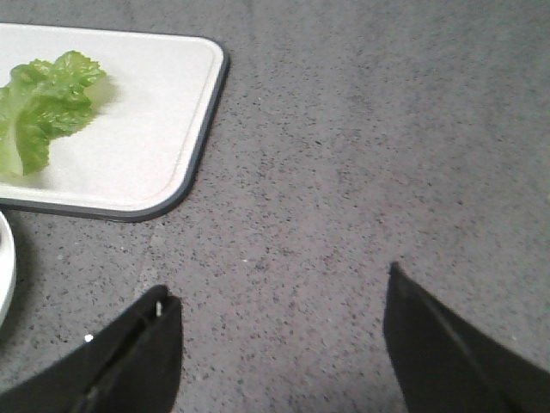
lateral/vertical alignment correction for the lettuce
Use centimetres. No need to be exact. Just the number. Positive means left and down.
(+21, -2)
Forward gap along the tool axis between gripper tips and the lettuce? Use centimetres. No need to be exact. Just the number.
28
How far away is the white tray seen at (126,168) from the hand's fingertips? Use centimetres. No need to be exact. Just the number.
27
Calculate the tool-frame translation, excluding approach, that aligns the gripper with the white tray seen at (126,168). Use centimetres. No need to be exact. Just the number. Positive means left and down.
(+13, +3)
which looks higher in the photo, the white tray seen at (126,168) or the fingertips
the white tray seen at (126,168)
